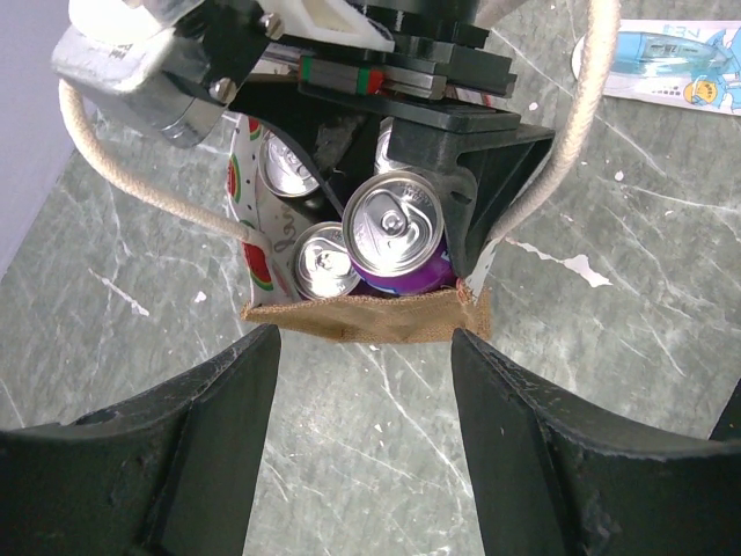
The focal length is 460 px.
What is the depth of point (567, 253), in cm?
36.5
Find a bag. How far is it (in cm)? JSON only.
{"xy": [420, 319], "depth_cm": 30.2}
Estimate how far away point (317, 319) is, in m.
0.304
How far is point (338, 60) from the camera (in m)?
0.136
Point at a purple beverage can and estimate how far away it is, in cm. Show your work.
Pixel: (391, 222)
Endpoints: (383, 174), (407, 294)
Apparent span = √((407 − 383)² + (294 − 174)²) = 122 px
Real span ≈ 6.2 cm
Depth = focal length × real span ÷ apparent span = 460 × 6.2 ÷ 122 = 23.4 cm
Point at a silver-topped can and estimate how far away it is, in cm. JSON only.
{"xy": [322, 271], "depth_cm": 29.8}
